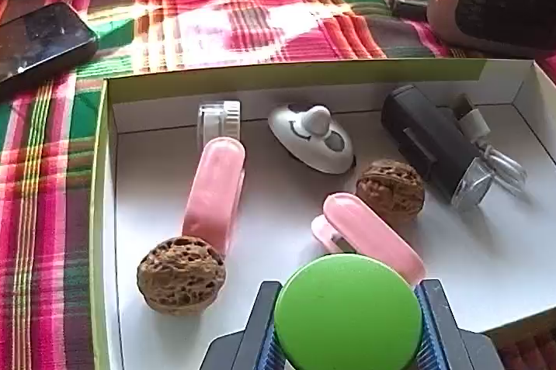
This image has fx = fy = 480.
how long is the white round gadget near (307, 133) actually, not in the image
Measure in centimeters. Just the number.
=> 4.0
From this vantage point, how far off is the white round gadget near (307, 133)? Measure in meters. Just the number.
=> 0.210
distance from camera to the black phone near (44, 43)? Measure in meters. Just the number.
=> 0.242
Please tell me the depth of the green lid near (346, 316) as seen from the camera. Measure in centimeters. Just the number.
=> 10.1
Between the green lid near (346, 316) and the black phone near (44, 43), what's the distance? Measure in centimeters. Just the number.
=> 25.7
